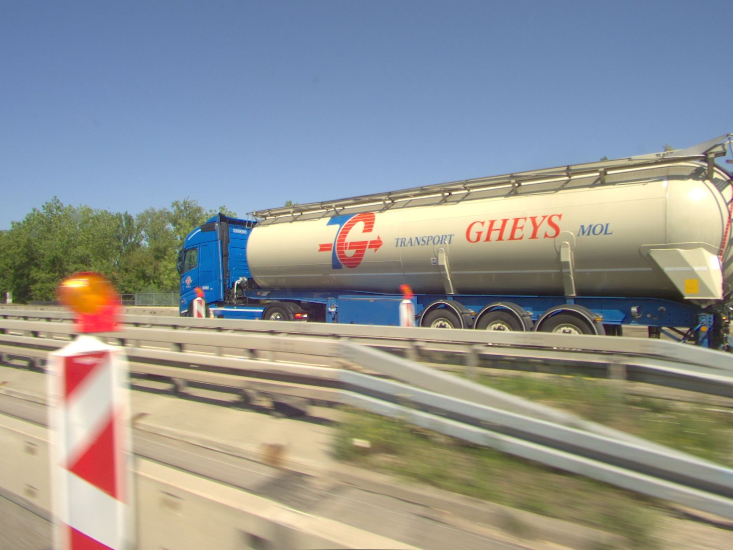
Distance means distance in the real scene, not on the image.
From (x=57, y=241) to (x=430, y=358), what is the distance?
200 ft

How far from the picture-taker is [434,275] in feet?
34.6

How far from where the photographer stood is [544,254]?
8.92 meters

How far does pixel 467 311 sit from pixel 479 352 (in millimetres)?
3870

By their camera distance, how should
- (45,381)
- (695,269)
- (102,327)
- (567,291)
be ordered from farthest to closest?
(567,291)
(695,269)
(45,381)
(102,327)

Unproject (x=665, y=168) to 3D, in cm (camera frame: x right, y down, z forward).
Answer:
(535, -182, 821)

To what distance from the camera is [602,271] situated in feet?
27.8

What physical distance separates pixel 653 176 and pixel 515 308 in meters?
3.41

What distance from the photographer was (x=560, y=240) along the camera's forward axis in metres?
8.72

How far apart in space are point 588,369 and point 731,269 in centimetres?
382

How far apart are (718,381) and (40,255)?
64584 millimetres

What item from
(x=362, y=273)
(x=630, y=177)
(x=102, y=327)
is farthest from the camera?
(x=362, y=273)

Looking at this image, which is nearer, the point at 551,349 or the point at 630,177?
the point at 551,349

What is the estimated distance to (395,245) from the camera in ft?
35.8

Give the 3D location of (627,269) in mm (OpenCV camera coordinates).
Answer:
(4704, -99, 8230)

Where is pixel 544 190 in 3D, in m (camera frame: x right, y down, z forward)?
(3.60, -1.64, 9.22)

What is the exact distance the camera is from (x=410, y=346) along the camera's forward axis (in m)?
6.57

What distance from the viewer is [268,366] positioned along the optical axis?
7.88 m

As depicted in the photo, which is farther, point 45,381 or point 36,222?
point 36,222

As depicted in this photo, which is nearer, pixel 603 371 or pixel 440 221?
pixel 603 371

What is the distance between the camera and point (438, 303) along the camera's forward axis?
1080 centimetres

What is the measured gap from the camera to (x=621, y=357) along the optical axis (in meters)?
5.06

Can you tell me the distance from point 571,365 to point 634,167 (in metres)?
4.85
